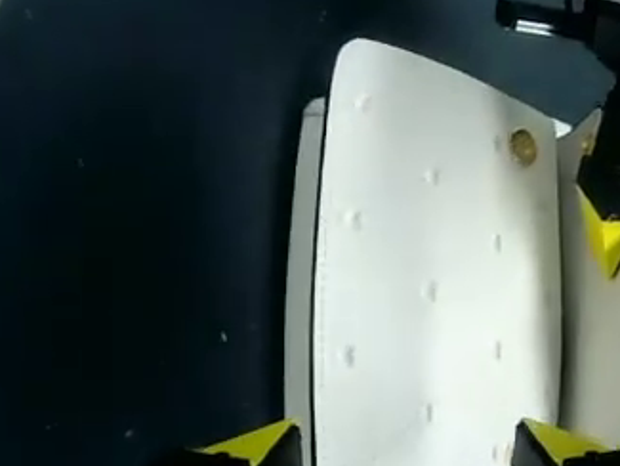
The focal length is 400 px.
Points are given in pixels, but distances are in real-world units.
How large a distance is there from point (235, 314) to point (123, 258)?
0.056 meters

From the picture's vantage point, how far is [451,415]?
0.476 ft

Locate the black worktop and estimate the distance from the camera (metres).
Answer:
[123,182], 0.164 metres

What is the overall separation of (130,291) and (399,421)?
0.397 feet

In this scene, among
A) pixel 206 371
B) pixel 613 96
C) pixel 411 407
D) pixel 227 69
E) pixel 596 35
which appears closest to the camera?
pixel 596 35

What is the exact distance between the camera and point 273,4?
8.13 inches

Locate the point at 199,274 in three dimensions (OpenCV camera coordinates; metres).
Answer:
(-0.049, 0.017, 0.172)

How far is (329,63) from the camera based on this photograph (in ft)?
0.709

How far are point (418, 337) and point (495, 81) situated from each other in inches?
9.06

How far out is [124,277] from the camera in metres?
0.159

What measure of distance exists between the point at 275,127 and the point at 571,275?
0.549 feet

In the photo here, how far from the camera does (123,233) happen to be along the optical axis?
0.161 meters

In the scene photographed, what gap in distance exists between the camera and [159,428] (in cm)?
15.2

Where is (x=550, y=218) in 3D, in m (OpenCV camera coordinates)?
(0.124, -0.010, 0.183)

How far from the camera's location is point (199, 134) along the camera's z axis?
0.181 m

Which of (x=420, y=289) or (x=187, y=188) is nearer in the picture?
(x=420, y=289)

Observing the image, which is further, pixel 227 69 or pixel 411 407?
pixel 227 69

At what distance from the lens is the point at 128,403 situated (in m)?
0.149
